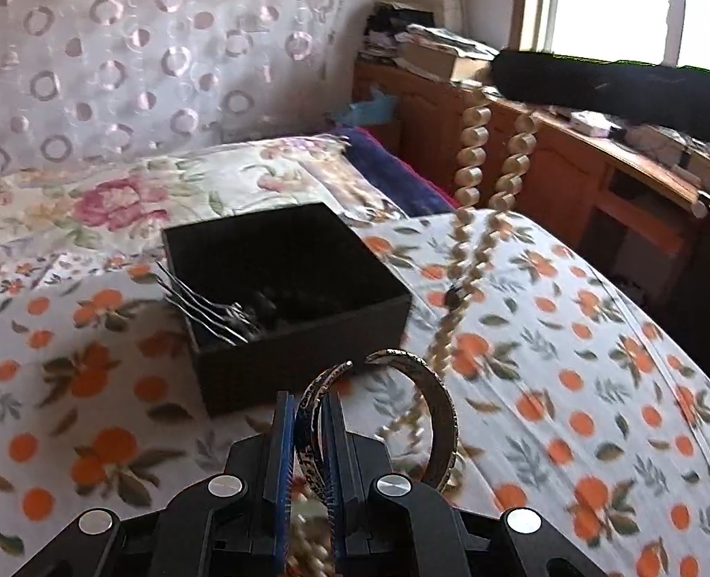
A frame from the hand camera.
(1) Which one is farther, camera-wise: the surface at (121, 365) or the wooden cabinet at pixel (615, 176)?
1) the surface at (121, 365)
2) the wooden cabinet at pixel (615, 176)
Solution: 2)
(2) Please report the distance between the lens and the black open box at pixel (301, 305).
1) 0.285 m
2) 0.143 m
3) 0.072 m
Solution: 1)
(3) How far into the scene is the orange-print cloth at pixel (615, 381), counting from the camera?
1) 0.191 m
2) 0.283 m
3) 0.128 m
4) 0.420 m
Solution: 2)
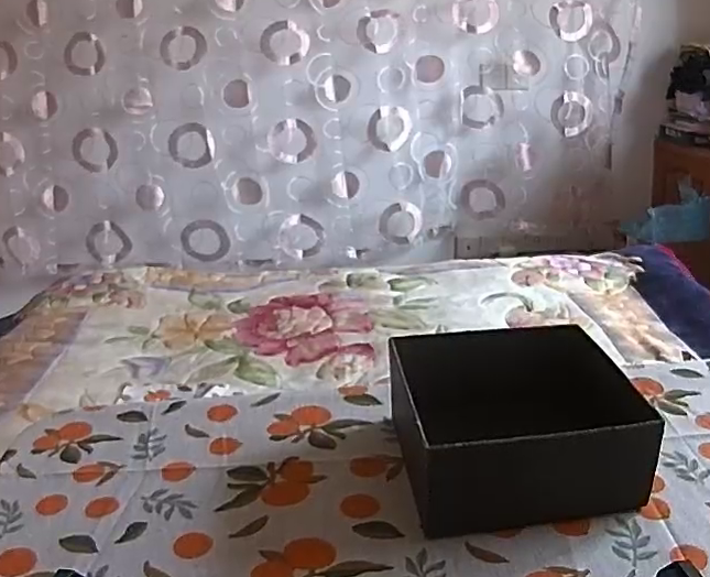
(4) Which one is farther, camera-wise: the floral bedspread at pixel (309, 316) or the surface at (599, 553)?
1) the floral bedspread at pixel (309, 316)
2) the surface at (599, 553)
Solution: 1)
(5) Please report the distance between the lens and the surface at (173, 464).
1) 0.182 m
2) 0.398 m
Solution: 2)
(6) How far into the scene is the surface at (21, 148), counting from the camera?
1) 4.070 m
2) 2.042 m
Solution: 2)
